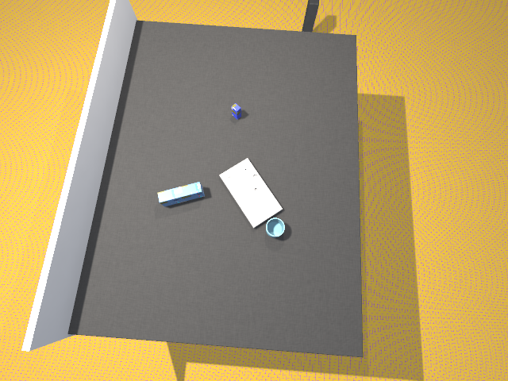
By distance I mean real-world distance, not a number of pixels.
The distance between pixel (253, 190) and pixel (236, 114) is 28.7 cm.
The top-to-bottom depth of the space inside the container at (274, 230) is 4.6 cm.
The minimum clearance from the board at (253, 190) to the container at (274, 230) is 1.1 cm.
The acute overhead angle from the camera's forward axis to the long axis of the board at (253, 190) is 35°.
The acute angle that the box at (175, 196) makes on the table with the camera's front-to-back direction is 73°.
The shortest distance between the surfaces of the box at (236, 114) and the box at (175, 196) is 28.5 cm.
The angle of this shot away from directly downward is 15°.
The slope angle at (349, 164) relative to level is 0°.
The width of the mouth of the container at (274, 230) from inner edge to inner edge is 5.5 cm.
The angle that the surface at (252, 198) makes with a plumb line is 90°.
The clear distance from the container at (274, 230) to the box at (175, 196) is 23.5 cm.
